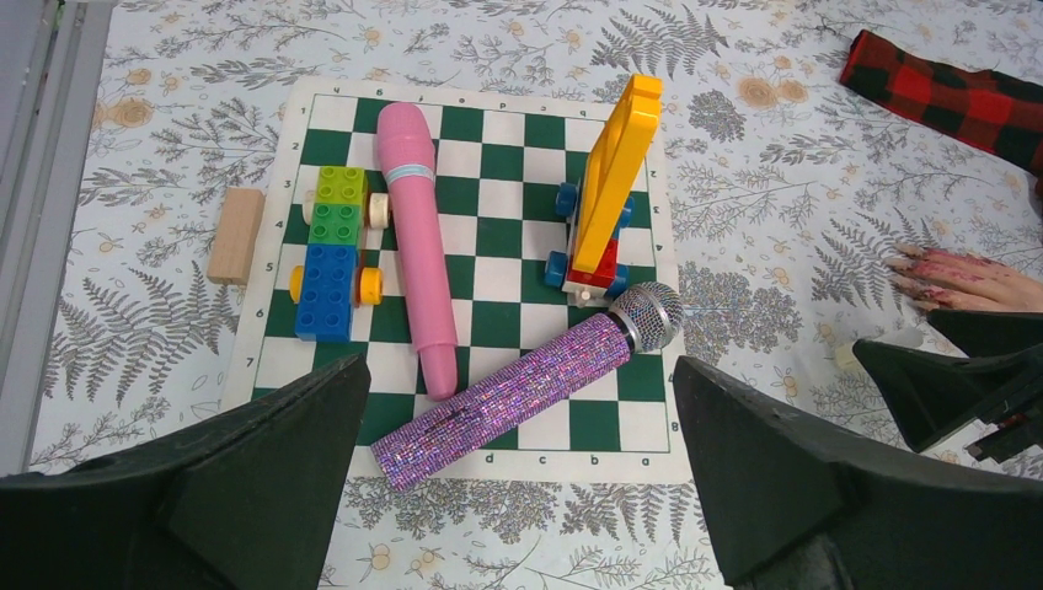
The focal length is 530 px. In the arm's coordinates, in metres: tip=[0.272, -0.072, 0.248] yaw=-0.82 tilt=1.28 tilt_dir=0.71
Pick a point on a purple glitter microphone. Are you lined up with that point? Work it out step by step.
Purple glitter microphone: at (450, 430)
Where the gripper would land if lowered straight down: (476, 461)
Offset right in the picture ≈ -0.018 m
Offset up in the picture ≈ 0.014 m
Picture right, in the arm's axes = (cos(yaw), sin(yaw)) = (cos(-0.82), sin(-0.82)) = (0.682, -0.731)
Picture up, in the arm's axes = (-sin(yaw), cos(yaw)) = (0.731, 0.682)
Move = offset right × picture right + offset up × picture up = -0.018 × (0.682, -0.731) + 0.014 × (0.731, 0.682) = (-0.002, 0.023) m
Target = tip + move = (0.272, -0.072) + (-0.002, 0.023) = (0.270, -0.049) m
Length of the move = √((-0.002)² + 0.023²) = 0.023 m
Lined up (within 0.02 m)? 0.023 ≥ 0.02, so no
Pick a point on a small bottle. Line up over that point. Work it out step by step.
Small bottle: at (907, 332)
Where the gripper would land if lowered straight down: (476, 461)
Offset right in the picture ≈ 0.355 m
Offset up in the picture ≈ 0.105 m
Picture right, in the arm's axes = (cos(yaw), sin(yaw)) = (cos(-0.82), sin(-0.82)) = (0.682, -0.731)
Picture up, in the arm's axes = (-sin(yaw), cos(yaw)) = (0.731, 0.682)
Move = offset right × picture right + offset up × picture up = 0.355 × (0.682, -0.731) + 0.105 × (0.731, 0.682) = (0.319, -0.188) m
Target = tip + move = (0.272, -0.072) + (0.319, -0.188) = (0.591, -0.260) m
Length of the move = √(0.319² + (-0.188)²) = 0.370 m
Lined up before moving (within 0.02 m)? 0.370 ≥ 0.02, so no
